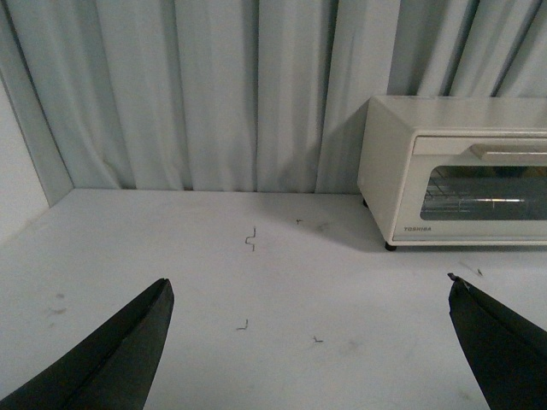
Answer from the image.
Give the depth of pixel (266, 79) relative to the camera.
552mm
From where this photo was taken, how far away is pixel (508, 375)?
77mm
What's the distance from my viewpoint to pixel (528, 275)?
487mm
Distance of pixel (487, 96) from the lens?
575mm
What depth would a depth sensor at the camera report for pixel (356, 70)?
545mm
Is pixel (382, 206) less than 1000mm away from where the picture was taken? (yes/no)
yes
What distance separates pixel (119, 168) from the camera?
656mm
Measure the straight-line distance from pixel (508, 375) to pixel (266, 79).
540mm
